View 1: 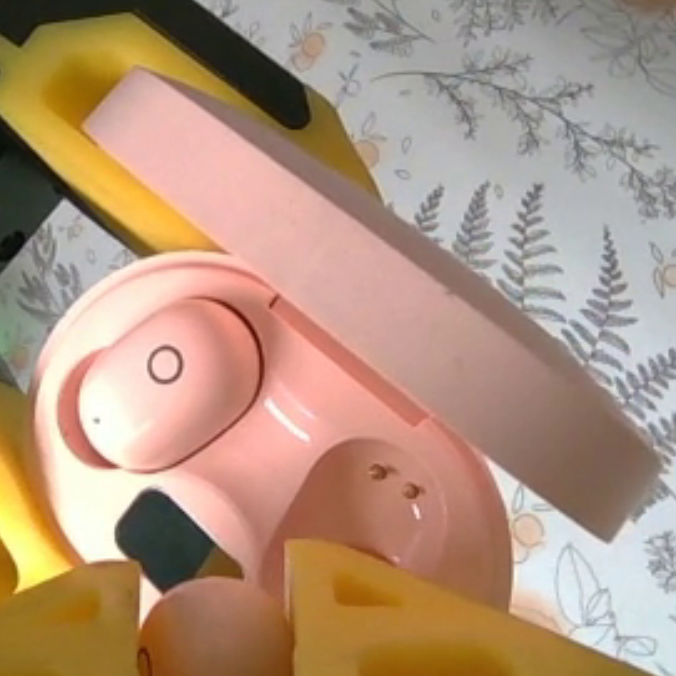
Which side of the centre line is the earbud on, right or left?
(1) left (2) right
1
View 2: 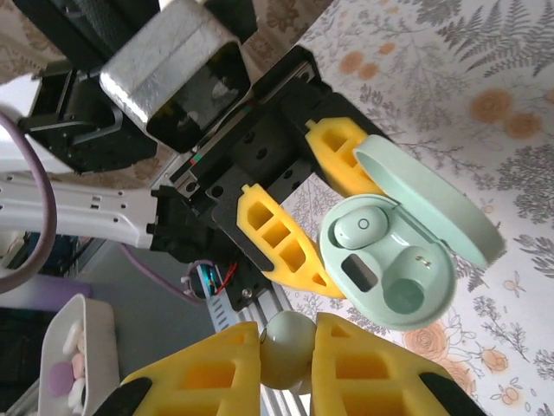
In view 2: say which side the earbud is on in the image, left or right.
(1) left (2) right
2
